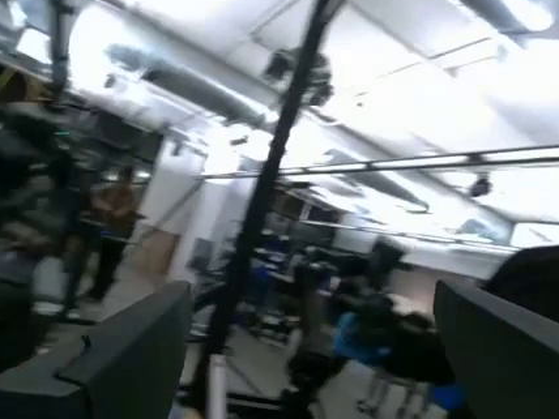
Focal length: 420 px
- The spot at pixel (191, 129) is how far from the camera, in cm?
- 547.6 cm
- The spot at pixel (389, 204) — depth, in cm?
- 558.7 cm
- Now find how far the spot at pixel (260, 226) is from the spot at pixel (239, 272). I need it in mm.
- 98 mm
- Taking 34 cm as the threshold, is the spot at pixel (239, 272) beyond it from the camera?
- yes
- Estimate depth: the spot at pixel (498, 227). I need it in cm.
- 550.4 cm
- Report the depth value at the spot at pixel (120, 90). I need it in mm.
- 5200 mm
